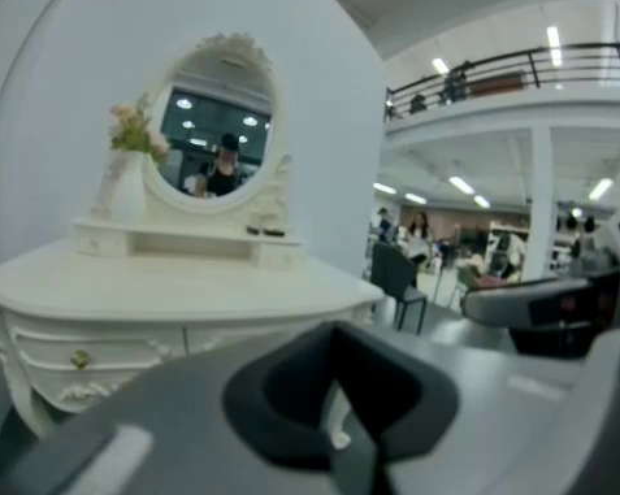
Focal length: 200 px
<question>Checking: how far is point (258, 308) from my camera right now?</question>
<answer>Approx. 36.2 cm.</answer>
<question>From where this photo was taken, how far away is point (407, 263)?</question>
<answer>Approx. 129.7 cm.</answer>
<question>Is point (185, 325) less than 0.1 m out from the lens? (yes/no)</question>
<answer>No.</answer>
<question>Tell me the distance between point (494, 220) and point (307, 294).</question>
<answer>Approx. 654.6 cm.</answer>
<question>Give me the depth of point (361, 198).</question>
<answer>Approx. 103.7 cm.</answer>
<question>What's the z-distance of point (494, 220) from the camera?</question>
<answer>Approx. 421.3 cm.</answer>
